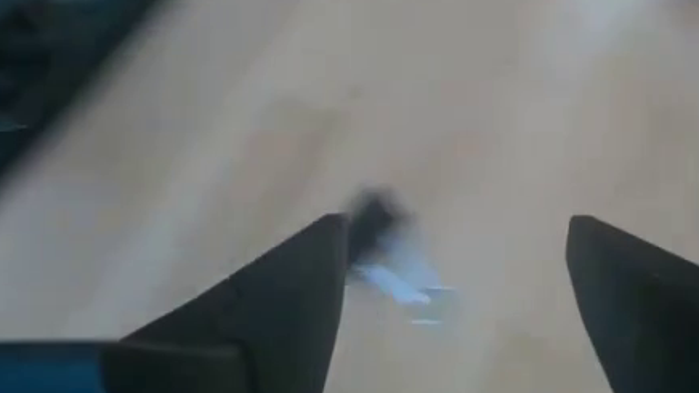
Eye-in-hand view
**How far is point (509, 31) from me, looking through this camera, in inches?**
9.8

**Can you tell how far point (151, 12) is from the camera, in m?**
0.233

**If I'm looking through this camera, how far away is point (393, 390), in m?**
0.198

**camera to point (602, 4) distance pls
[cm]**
25.9

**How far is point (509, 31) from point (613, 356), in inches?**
7.8

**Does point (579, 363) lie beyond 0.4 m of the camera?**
No

